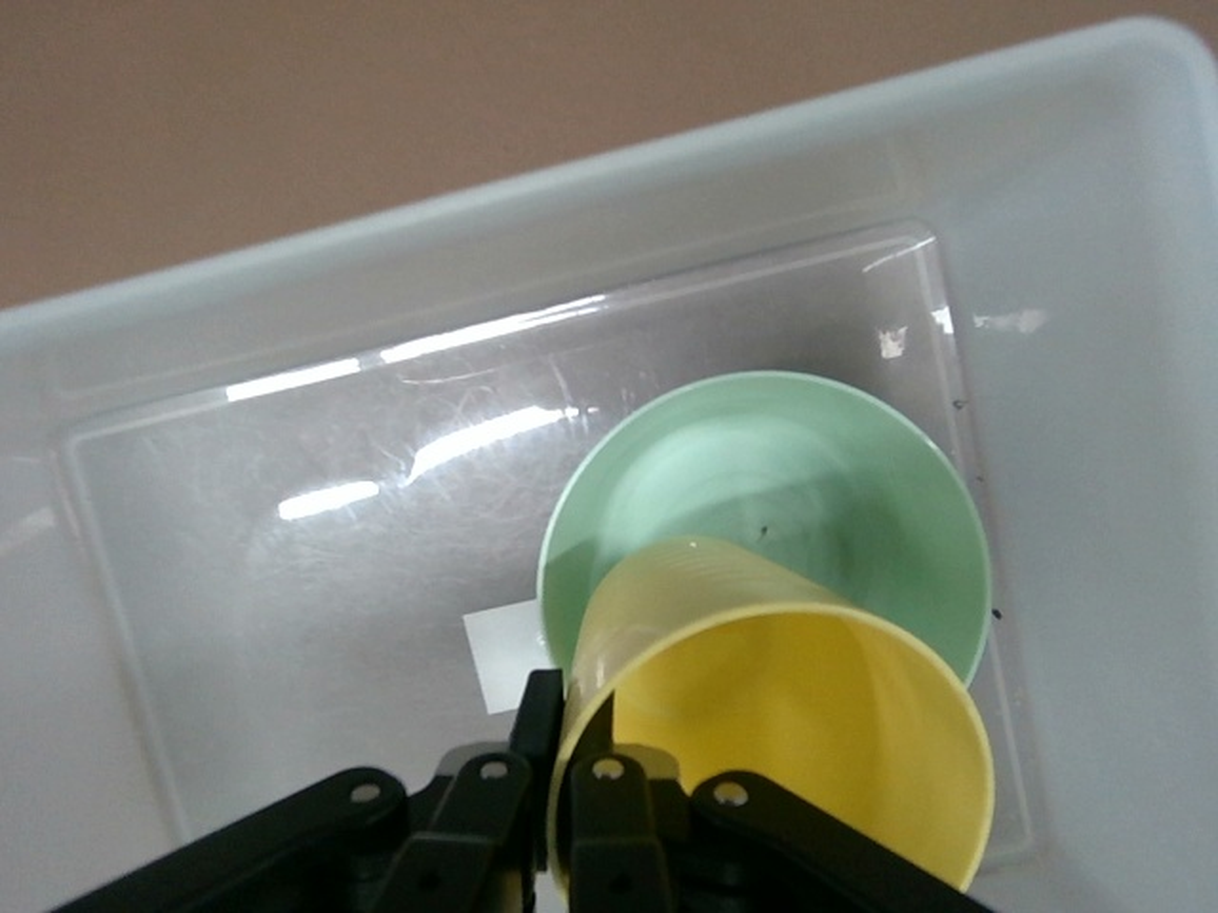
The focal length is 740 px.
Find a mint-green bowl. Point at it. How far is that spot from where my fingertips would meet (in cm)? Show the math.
Where the fingertips would meet: pixel (568, 743), depth ≈ 16.4 cm
Mint-green bowl: pixel (785, 465), depth ≈ 23.7 cm
Ahead = object depth − fingertip depth = 23.7 − 16.4 = 7.3 cm
Right of the fingertips ≈ 6.5 cm
Down from the fingertips ≈ -6.2 cm
Straight-line distance = √(ahead² + right² + down²) = √(7.3² + 6.5² + (-6.2)²) = 11.6 cm
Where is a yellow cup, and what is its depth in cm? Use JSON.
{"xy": [733, 664], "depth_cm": 22.0}
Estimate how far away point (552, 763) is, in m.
0.132
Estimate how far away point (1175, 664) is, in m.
0.166
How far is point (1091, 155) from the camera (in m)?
0.154
